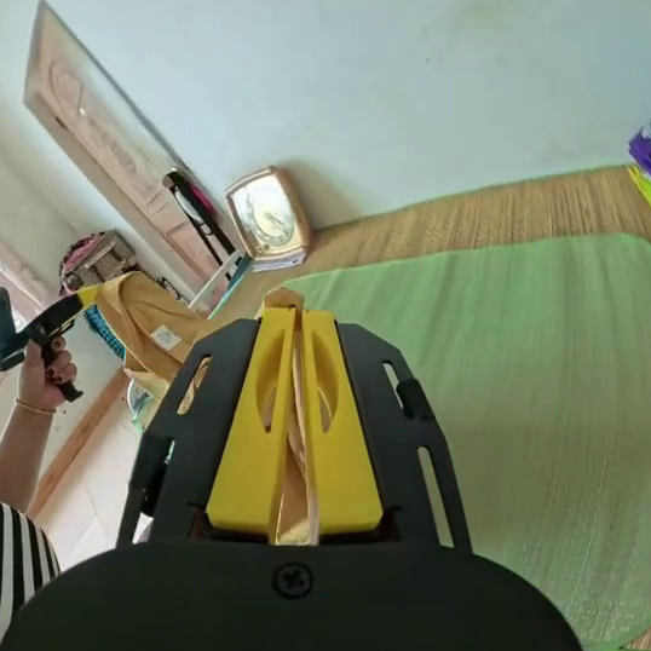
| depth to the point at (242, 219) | 1.298 m |
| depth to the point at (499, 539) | 0.344 m |
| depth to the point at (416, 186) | 0.948 m |
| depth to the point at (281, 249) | 1.266 m |
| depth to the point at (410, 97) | 0.742 m |
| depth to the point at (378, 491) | 0.066 m |
